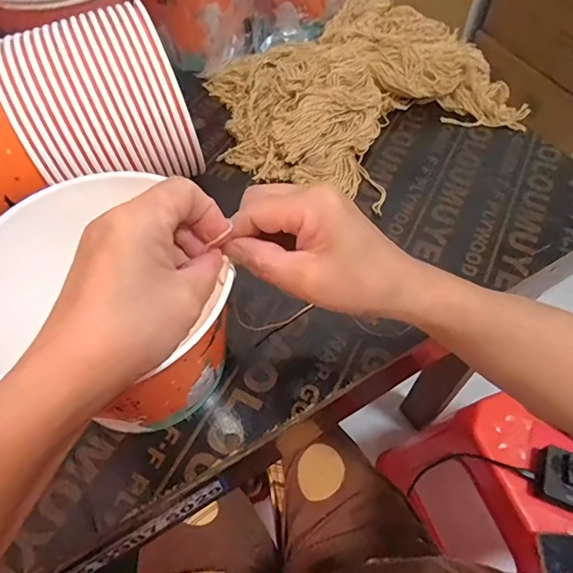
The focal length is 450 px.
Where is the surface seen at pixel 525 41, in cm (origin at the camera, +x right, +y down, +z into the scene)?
(62.4, -63.9, 114.9)

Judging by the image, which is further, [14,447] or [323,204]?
[323,204]

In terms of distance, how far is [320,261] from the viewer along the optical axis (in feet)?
0.818

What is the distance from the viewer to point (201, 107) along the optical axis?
573 mm

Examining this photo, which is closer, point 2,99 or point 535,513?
point 2,99

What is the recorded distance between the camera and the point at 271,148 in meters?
0.501

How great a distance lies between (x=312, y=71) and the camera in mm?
520

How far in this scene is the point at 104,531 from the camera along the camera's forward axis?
0.325 m

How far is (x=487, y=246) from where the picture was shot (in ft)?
1.494

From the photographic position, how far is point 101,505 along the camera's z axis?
0.326 meters

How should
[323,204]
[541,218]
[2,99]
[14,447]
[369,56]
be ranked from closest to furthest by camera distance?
[14,447] → [323,204] → [2,99] → [541,218] → [369,56]

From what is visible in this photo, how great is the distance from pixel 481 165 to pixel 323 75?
0.212m

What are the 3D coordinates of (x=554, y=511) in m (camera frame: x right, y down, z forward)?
(0.364, 0.306, 0.619)

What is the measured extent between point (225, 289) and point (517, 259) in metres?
0.318

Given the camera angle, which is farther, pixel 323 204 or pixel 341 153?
pixel 341 153

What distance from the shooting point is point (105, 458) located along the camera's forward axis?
1.124 ft

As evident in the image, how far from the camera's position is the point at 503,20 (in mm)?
1145

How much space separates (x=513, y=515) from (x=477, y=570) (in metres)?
0.450

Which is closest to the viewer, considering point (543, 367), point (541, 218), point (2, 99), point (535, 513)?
point (543, 367)

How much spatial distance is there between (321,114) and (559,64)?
0.987m

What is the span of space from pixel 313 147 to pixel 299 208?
27.3cm

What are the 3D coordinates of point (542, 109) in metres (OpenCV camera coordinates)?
(0.740, -0.512, 1.280)

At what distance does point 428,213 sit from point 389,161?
0.087m
